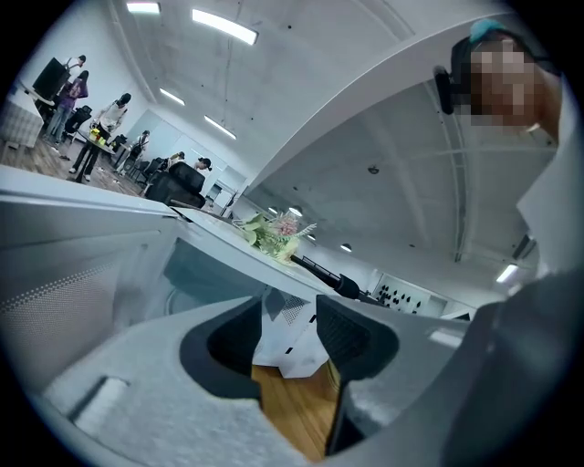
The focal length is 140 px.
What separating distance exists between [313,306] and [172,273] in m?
0.358

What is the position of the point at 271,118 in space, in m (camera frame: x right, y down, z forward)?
(-0.454, -2.626, 2.645)

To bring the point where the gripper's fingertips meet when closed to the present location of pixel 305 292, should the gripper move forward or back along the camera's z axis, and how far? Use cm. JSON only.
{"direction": "forward", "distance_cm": 14.6}

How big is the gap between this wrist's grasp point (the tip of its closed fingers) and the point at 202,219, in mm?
199

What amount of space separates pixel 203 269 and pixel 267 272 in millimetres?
318

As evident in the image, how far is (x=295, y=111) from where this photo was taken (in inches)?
88.86

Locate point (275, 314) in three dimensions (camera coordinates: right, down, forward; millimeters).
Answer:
(-43, 225, 339)

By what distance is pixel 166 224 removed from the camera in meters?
0.132

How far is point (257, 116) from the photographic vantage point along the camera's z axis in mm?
2734

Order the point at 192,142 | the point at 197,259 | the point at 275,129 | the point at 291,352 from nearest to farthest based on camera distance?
the point at 291,352 < the point at 197,259 < the point at 275,129 < the point at 192,142

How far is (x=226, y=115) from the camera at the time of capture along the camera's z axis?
9.779 ft

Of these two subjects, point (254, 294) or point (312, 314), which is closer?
point (312, 314)

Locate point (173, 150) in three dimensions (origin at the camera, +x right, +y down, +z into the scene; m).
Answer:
(-3.684, -2.535, 3.178)

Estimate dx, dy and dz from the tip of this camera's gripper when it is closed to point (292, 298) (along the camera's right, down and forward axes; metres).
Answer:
(-0.005, 0.115, 0.213)

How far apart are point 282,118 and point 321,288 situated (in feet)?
11.343

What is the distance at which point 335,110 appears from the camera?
866 millimetres

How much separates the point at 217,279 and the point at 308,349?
35.6cm

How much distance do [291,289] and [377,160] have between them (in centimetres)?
271.7

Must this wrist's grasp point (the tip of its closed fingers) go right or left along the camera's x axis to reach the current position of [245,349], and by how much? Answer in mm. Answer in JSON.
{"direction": "left", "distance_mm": 36}

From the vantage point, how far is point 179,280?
0.305 metres

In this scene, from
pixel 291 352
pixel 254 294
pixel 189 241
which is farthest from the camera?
pixel 254 294

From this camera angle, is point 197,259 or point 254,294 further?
point 254,294

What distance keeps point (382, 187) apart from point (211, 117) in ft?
16.732

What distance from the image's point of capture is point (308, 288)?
0.258 m

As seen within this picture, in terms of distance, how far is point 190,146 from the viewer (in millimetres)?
3446

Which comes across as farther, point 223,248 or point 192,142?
point 192,142

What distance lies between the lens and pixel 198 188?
1036mm
